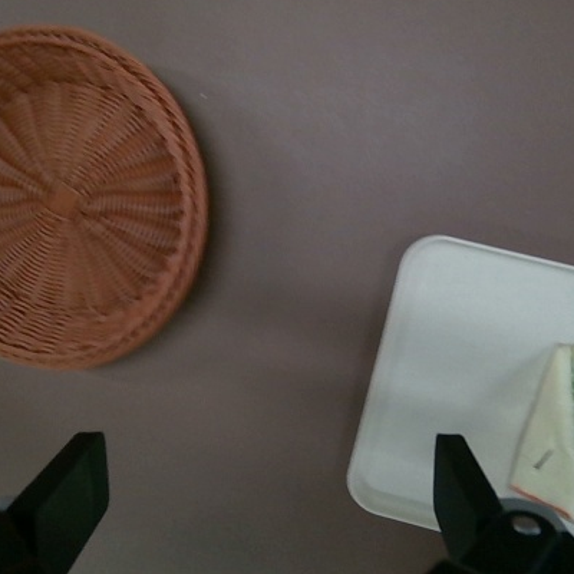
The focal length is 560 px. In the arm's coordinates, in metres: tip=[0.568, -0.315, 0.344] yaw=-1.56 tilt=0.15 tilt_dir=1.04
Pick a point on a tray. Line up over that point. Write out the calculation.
Tray: pixel (477, 319)
Where the gripper would land: (351, 285)
Gap right in the image ~ 0.111 m
Gap up in the image ~ -0.029 m
Image right, in the arm's axes = (cos(yaw), sin(yaw)) = (cos(-1.56), sin(-1.56)) = (0.011, -1.000)
Image up, in the arm's axes = (-sin(yaw), cos(yaw)) = (1.000, 0.011)
Move = gap right * image right + gap up * image up = 0.111 * (0.011, -1.000) + (-0.029) * (1.000, 0.011) = (-0.028, -0.111) m
Target = tip + move = (0.568, -0.315) + (-0.028, -0.111) = (0.540, -0.426) m
Distance to move = sqrt((-0.028)**2 + (-0.111)**2) = 0.114 m
Lined up to begin with (within 0.02 m)? 0.114 >= 0.02, so no
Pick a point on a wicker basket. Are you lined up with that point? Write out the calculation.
Wicker basket: pixel (49, 188)
Where the gripper would land: (351, 285)
Gap right in the image ~ -0.277 m
Gap up in the image ~ 0.092 m
Image right, in the arm's axes = (cos(yaw), sin(yaw)) = (cos(-1.56), sin(-1.56)) = (0.011, -1.000)
Image up, in the arm's axes = (-sin(yaw), cos(yaw)) = (1.000, 0.011)
Move = gap right * image right + gap up * image up = -0.277 * (0.011, -1.000) + 0.092 * (1.000, 0.011) = (0.089, 0.278) m
Target = tip + move = (0.568, -0.315) + (0.089, 0.278) = (0.657, -0.037) m
Distance to move = sqrt(0.089**2 + 0.278**2) = 0.292 m
Lined up (within 0.02 m)? 0.292 >= 0.02, so no
